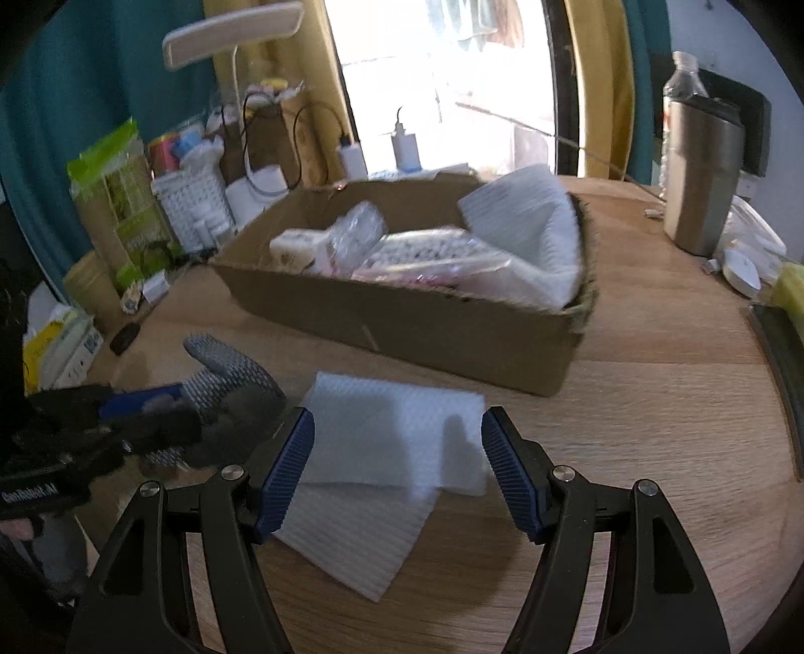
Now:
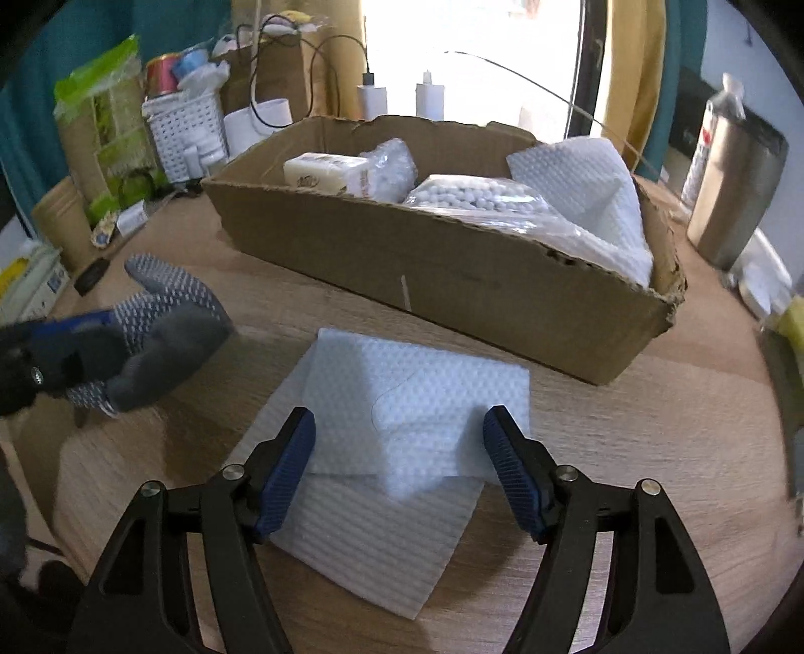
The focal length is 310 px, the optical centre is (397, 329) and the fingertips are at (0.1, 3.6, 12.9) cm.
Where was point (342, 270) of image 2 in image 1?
[324, 324]
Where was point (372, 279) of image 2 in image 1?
[346, 329]
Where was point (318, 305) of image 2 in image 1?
[311, 353]
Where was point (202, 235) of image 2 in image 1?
[218, 300]
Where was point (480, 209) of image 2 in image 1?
[422, 260]
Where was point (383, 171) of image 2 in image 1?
[355, 234]
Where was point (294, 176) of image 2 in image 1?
[277, 254]
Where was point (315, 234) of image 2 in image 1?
[298, 300]
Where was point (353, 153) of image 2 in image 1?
[327, 222]
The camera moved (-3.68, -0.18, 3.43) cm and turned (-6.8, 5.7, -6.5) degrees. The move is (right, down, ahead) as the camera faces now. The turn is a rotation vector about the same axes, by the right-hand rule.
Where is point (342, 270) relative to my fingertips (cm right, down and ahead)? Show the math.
Match in image 1: (324, 324)
Lens distortion: small
Corrected for the turn = (324, 324) rotated by (6.8, -5.7, 6.5) degrees = (293, 276)
Disparity in x = 293 - 342 = -49 px
Pixels from centre = 293 - 397 = -104 px
Depth = (focal length · move right - pixels from centre · move ahead) / disparity = (310 · (-3.68) - (-104) · 3.43) / (-49) = (-1140.8 - (-356.72)) / (-49) = -784.08 / (-49) = 16.0 cm
Right of the camera = (x - centre x) · depth / focal length = (342 - 397) · 16.0 / 310 = -2.8 cm
Down from the camera = (y - centre y) · depth / focal length = (270 - 329) · 16.0 / 310 = -3.0 cm
Offset = (right, down, depth) - fingertips = (-2.8, -3.0, 16.0) - (0.1, 3.6, 12.9) = (-2.9, -6.6, 3.1) cm
Would closing now pinch that exact spot? no
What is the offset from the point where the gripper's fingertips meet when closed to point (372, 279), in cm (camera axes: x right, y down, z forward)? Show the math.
Match in image 1: (346, 329)
Lens distortion: small
Corrected for the turn = (346, 329) rotated by (6.8, -5.7, 6.5) degrees = (316, 284)
Disparity in x = 316 - 372 = -56 px
Pixels from centre = 316 - 397 = -81 px
Depth = (focal length · move right - pixels from centre · move ahead) / disparity = (310 · (-3.68) - (-81) · 3.43) / (-56) = (-1140.8 - (-277.83)) / (-56) = -862.97 / (-56) = 15.4 cm
Right of the camera = (x - centre x) · depth / focal length = (372 - 397) · 15.4 / 310 = -1.2 cm
Down from the camera = (y - centre y) · depth / focal length = (279 - 329) · 15.4 / 310 = -2.5 cm
Offset = (right, down, depth) - fingertips = (-1.2, -2.5, 15.4) - (0.1, 3.6, 12.9) = (-1.3, -6.1, 2.5) cm
Would closing now pinch that exact spot? no
